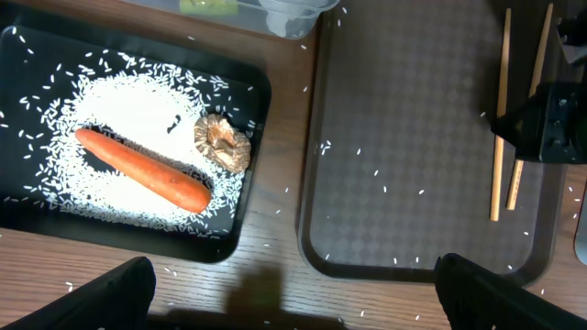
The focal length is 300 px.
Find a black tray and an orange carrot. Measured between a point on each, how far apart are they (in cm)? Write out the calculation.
Black tray: at (64, 37), depth ≈ 28.1 cm
Orange carrot: at (170, 183), depth ≈ 27.5 cm
Offset across the image ≈ 17.4 cm
Depth offset = 28.1 - 27.5 = 0.6 cm
Distance = sqrt(offset across the image^2 + depth offset^2) = sqrt(17.4^2 + 0.6^2) = 17.4 cm
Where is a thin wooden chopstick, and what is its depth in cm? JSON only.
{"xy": [516, 175], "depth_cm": 34.3}
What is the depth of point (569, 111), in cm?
24.1
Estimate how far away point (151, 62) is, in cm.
29.1
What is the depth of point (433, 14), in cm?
32.3
